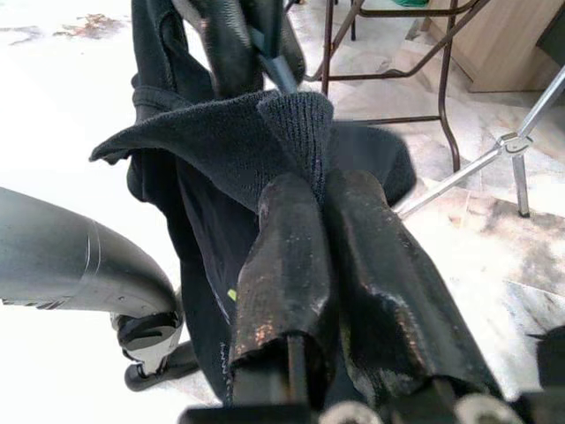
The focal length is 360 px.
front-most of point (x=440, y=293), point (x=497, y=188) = Point (x=440, y=293)
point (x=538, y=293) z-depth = 92.5 centimetres
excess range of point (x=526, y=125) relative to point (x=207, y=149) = 71.4 centimetres
